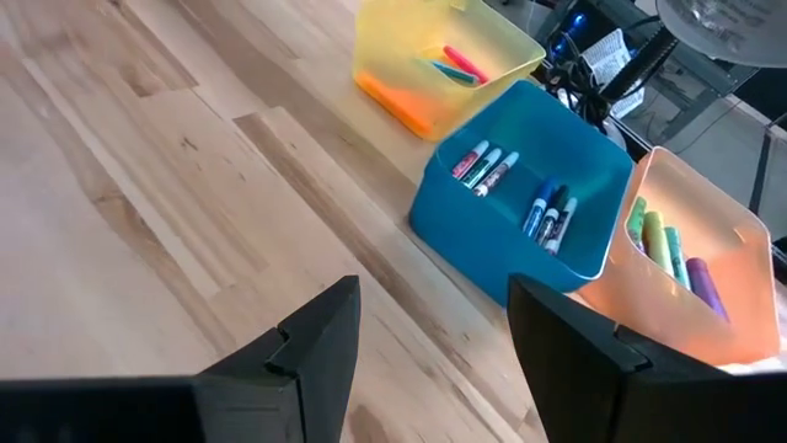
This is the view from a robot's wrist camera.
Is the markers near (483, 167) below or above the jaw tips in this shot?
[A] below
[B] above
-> [B]
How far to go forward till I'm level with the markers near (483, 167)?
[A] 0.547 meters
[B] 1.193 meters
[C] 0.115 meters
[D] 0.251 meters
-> [D]
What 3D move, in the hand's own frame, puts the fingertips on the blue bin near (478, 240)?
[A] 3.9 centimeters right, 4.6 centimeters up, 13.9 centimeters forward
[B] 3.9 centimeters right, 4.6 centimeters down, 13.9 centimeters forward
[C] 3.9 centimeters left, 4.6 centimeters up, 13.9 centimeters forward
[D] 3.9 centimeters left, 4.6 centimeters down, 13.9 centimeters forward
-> [B]
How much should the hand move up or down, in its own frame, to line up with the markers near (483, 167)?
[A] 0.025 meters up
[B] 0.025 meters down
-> [B]
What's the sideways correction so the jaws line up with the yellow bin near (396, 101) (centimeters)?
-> 1.5 centimeters left
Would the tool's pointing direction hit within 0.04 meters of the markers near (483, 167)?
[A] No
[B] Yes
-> [A]
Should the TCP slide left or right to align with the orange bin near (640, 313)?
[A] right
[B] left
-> [A]
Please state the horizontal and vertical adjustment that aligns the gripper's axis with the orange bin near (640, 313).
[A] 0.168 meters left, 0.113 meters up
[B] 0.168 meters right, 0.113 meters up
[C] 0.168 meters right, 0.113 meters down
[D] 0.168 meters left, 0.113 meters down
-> [C]
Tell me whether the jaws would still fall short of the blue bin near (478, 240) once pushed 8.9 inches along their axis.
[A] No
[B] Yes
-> [A]
